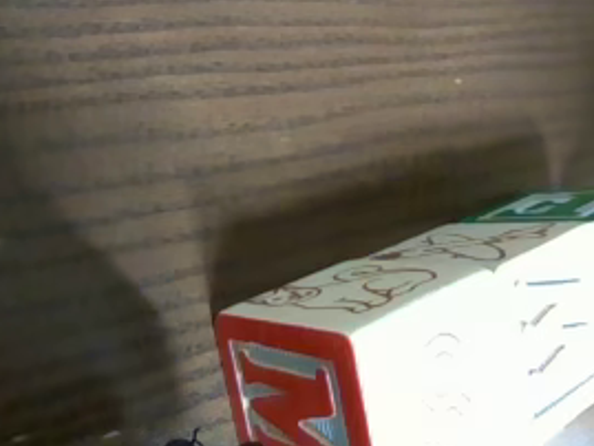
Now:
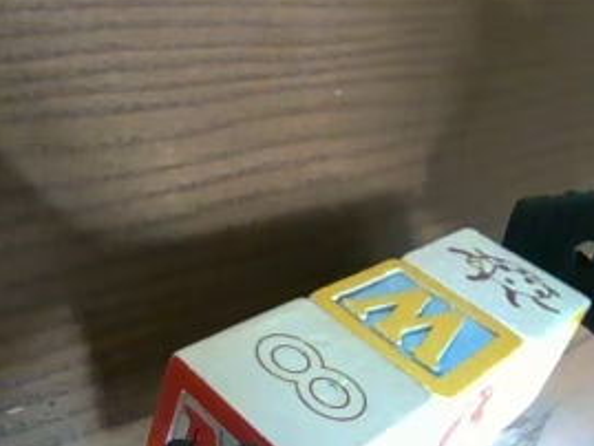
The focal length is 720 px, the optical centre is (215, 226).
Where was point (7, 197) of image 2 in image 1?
[110, 189]
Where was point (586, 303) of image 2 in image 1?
moved
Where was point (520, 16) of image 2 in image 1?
out of view
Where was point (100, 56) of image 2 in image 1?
[213, 30]
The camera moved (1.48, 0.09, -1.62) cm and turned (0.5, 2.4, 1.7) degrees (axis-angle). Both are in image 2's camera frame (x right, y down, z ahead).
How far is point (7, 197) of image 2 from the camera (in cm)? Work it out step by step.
Same point in image 1: (110, 189)
Lens distortion: small
With the camera's turn undone = (110, 189) rotated by (-0.5, -2.4, -1.7) degrees = (78, 199)
Shift in x = 78 - 7 = 71 px
Pixels from centre = 78 - 215 = -137 px
Depth = (focal length × move right - pixels from centre × move ahead) / shift = (720 × 1.48 - (-137) × (-1.62)) / 71 = (1065.6 - 221.94) / 71 = 843.66 / 71 = 11.9 cm
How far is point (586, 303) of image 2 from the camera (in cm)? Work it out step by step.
Same point in image 1: it moved, so can't triangulate
Estimated depth ≈ 14.4 cm
